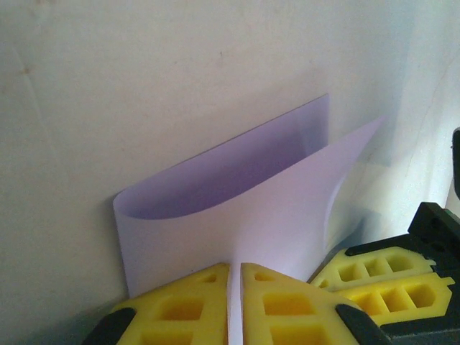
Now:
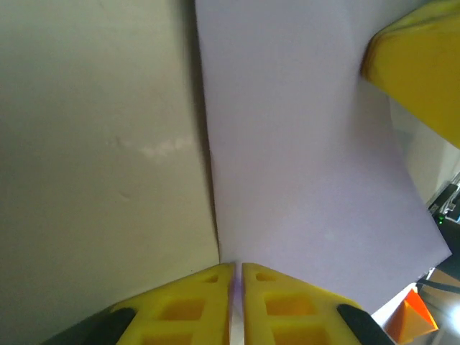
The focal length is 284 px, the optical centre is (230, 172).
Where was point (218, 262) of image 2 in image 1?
moved
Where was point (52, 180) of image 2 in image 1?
out of view
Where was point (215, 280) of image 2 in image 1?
on the gripper
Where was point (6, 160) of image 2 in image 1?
out of view
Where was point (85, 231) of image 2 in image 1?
out of view
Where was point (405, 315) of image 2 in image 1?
out of view
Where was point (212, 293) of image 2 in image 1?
on the gripper
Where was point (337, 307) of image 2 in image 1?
on the gripper
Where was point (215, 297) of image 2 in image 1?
on the gripper
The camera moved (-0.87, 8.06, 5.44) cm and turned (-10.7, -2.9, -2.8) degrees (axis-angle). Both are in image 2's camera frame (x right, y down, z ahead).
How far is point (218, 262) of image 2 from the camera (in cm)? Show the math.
Match in image 1: it moved, so can't triangulate
Estimated depth: about 8.7 cm
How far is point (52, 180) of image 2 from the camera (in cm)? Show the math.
Match in image 1: out of view, so can't triangulate
Estimated depth: about 4.5 cm
